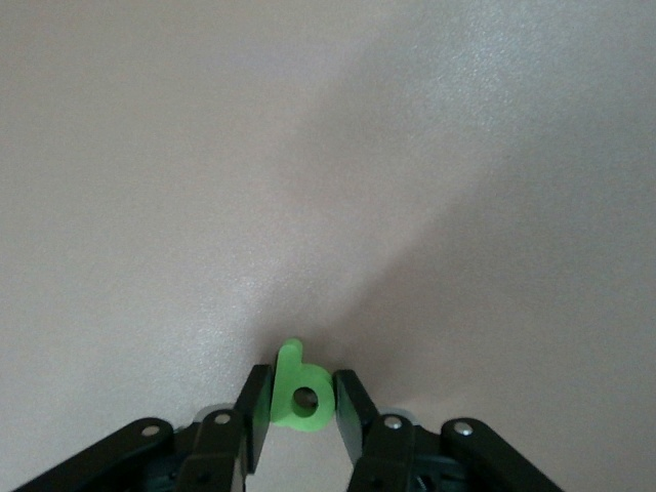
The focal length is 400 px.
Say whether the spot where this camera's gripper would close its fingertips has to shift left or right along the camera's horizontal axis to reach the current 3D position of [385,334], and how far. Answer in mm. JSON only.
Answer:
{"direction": "right", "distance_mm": 32}

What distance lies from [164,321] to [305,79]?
11.4cm

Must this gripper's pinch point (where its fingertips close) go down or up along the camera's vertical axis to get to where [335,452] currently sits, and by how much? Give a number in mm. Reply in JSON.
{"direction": "down", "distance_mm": 20}

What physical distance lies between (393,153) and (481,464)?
0.11 m

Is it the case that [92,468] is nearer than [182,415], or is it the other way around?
[92,468]

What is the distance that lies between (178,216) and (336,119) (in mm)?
75

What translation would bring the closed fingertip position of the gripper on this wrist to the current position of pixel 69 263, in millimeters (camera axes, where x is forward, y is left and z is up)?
(4, 102, 56)

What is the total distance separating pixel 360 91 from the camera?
15.2cm

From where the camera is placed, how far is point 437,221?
5.97 inches

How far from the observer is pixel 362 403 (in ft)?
0.43

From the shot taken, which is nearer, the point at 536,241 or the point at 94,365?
the point at 536,241

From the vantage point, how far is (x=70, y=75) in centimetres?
16.3

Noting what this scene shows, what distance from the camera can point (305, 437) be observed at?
161 millimetres

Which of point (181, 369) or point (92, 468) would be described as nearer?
point (92, 468)

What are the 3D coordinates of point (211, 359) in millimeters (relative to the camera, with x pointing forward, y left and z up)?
(164, 49, -45)

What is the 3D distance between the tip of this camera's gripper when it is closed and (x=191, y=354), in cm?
5.2

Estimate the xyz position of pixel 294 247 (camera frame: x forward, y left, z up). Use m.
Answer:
(0.158, 0.014, 0.001)

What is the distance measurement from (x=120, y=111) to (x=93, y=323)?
3.54 inches

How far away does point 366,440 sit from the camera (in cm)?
10.6

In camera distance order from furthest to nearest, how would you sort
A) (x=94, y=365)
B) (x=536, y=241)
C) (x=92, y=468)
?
(x=94, y=365), (x=536, y=241), (x=92, y=468)

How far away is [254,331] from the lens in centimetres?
16.1

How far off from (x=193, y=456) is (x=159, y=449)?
2.0cm

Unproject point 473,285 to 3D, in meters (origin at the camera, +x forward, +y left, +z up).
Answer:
(0.152, -0.054, -0.013)

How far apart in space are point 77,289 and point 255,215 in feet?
0.28

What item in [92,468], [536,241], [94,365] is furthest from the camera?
[94,365]

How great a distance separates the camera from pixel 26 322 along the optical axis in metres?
0.17

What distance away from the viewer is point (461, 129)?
14.9 centimetres
